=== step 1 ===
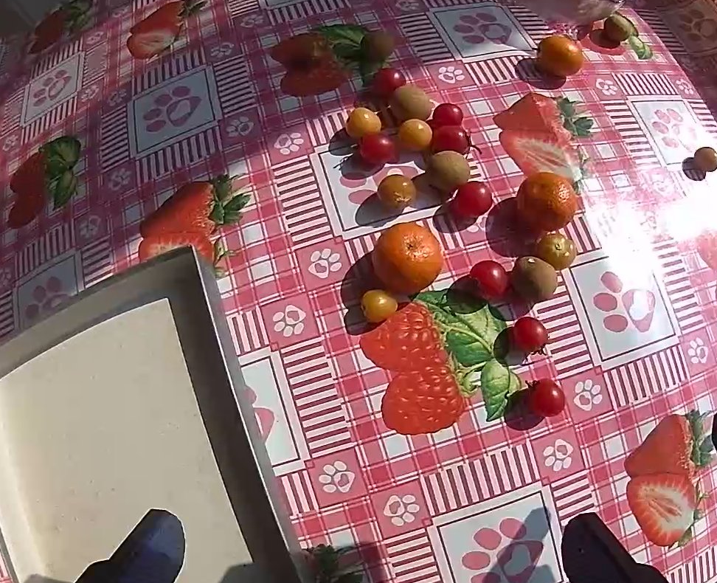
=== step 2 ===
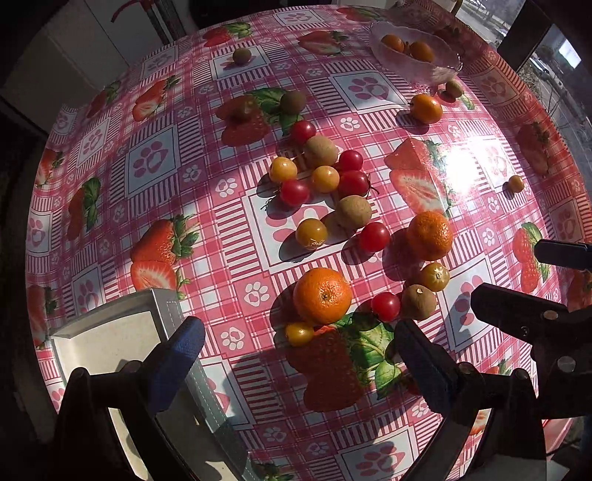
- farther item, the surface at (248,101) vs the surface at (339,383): The surface at (248,101)
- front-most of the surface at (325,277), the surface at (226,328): The surface at (325,277)
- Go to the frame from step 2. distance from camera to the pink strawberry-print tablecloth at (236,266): 177 mm
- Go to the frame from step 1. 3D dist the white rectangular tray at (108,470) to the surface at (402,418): 193 mm
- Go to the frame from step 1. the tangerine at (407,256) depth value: 244 mm
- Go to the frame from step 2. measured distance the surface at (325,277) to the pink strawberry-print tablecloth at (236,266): 74 mm
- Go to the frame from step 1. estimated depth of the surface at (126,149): 318 mm
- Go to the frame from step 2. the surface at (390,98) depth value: 199 mm
